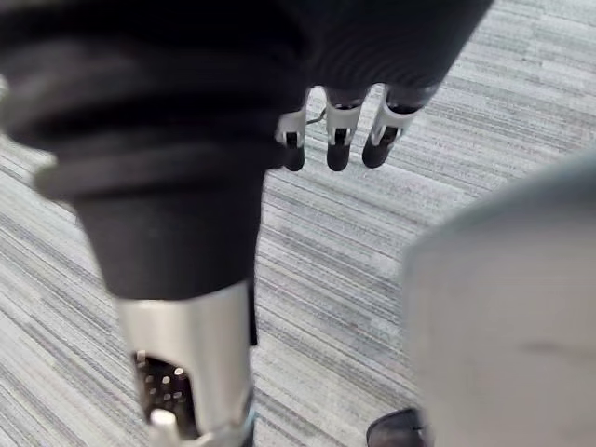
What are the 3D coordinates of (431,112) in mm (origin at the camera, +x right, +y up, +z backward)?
(306, 263, -604)

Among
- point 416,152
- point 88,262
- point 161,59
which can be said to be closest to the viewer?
point 161,59

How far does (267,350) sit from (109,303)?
407mm

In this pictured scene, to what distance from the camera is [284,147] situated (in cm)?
5.8

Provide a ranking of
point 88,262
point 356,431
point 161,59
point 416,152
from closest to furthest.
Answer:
point 161,59 < point 356,431 < point 416,152 < point 88,262

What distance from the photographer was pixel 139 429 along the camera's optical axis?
569 mm

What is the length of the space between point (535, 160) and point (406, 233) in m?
0.276

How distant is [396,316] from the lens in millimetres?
516

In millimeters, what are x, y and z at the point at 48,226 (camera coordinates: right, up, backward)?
(-681, 20, -788)

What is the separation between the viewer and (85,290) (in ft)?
2.283

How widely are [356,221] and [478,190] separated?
23.7 cm

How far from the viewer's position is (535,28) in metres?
0.596

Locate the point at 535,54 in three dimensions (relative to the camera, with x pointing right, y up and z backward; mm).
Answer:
(520, 381, -581)

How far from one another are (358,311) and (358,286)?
0.156ft

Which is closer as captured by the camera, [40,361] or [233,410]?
[233,410]

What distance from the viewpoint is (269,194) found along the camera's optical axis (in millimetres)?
647

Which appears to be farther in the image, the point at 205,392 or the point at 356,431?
the point at 356,431

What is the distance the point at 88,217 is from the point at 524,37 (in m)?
0.885

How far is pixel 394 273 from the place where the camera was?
0.536 m

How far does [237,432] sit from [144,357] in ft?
0.086

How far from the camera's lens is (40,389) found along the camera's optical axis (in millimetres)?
655

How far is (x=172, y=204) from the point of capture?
46 mm

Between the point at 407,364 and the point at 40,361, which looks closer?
the point at 407,364
